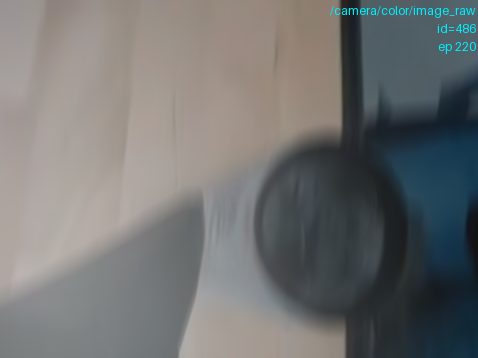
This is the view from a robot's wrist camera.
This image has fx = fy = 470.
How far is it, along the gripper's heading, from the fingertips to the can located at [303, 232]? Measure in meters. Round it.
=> 0.02
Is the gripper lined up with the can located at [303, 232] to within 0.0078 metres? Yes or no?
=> no
